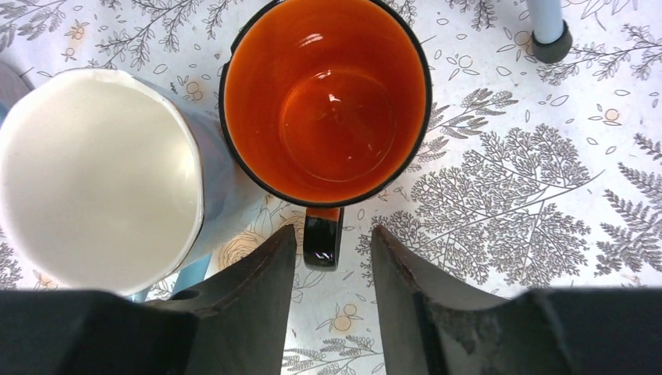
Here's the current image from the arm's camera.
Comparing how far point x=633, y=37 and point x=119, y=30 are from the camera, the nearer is point x=633, y=37.
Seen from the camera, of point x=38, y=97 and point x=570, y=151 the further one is point x=570, y=151.
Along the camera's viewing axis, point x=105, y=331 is 3.3 centimetres out.
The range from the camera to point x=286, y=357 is 23.3 centimetres.
